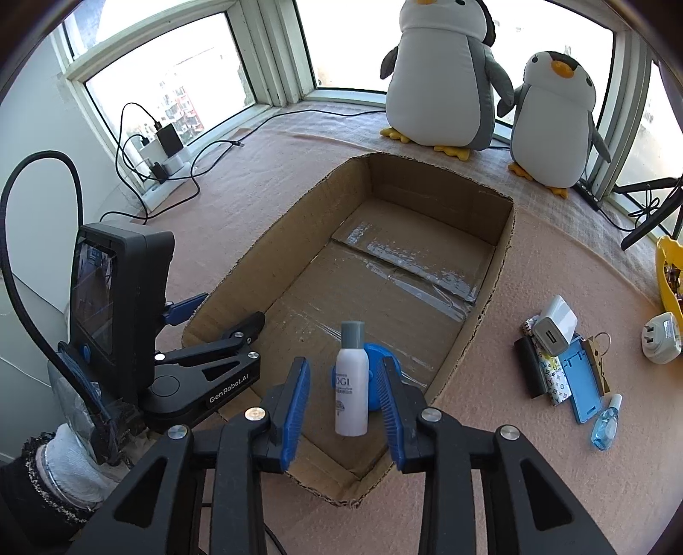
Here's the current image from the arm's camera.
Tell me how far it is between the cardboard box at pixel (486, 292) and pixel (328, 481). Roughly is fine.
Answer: Roughly 16cm in a straight line.
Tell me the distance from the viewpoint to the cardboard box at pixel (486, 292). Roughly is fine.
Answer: About 16cm from the camera.
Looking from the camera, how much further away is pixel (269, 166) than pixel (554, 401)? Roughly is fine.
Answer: About 22cm further away.
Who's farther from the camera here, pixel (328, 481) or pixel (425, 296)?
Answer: Farther: pixel (425, 296)
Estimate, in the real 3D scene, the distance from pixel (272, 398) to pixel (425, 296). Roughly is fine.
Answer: The distance is about 17cm.
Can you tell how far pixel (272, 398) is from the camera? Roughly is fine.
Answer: Pixel (272, 398) sits about 9cm away.
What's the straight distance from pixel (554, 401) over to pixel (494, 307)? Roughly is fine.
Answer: roughly 10cm
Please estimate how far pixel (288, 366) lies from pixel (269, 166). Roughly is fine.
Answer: About 32cm.
